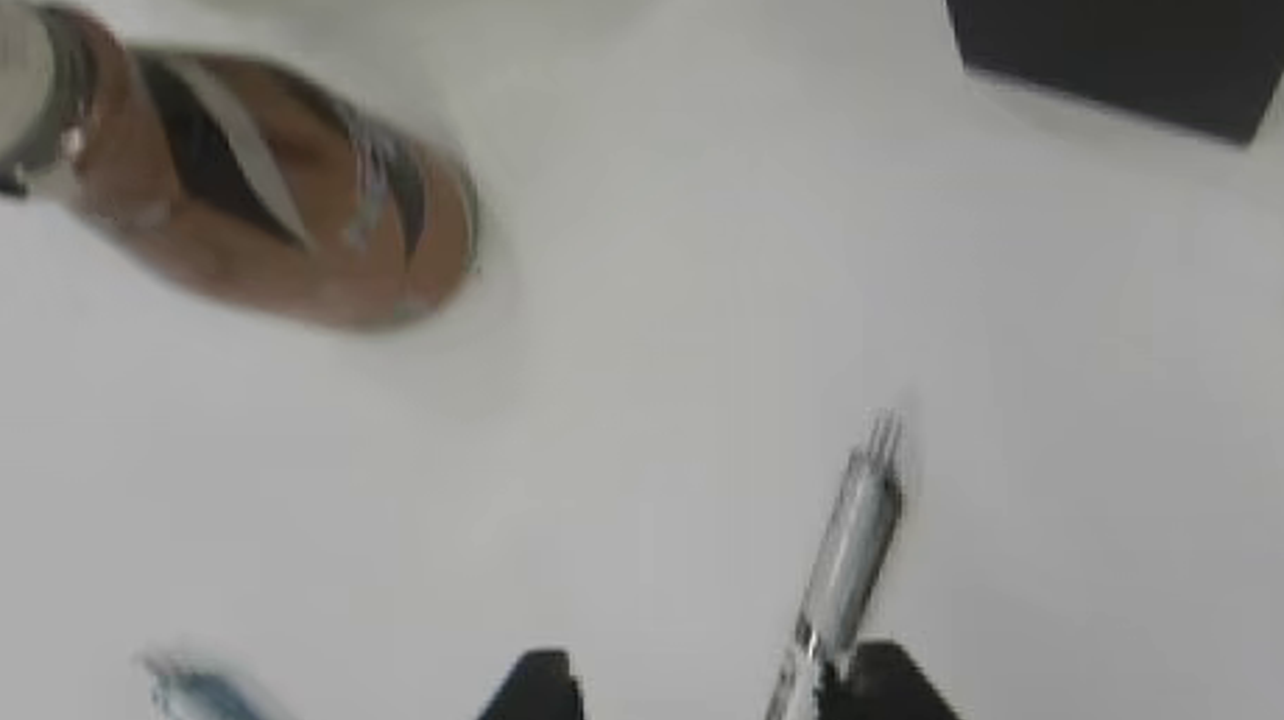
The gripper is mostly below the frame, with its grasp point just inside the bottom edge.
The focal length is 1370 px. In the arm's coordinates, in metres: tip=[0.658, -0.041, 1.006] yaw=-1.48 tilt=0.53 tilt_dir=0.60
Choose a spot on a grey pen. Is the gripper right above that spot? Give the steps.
Grey pen: at (869, 506)
Going straight down, the gripper lands at: (928, 526)
Error right in the picture ≈ -0.014 m
Error up in the picture ≈ 0.005 m
Picture right, in the arm's axes = (cos(yaw), sin(yaw)) = (cos(-1.48), sin(-1.48)) = (0.091, -0.996)
Picture up, in the arm's axes = (-sin(yaw), cos(yaw)) = (0.996, 0.091)
Move = error right × picture right + error up × picture up = -0.014 × (0.091, -0.996) + 0.005 × (0.996, 0.091) = (0.004, 0.014) m
Target = tip + move = (0.658, -0.041) + (0.004, 0.014) = (0.662, -0.027) m
Distance to move = √(0.004² + 0.014²) = 0.015 m
Lined up (within 0.02 m)? 0.015 < 0.02, so yes
